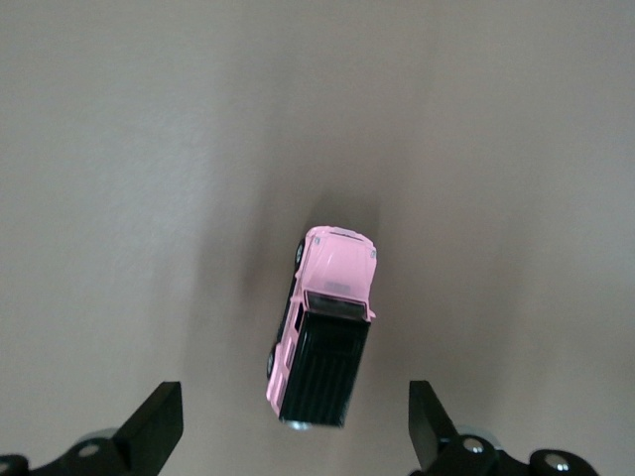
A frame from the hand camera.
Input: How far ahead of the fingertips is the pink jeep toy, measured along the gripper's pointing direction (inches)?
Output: 2.6
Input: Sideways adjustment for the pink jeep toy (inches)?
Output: right 0.3
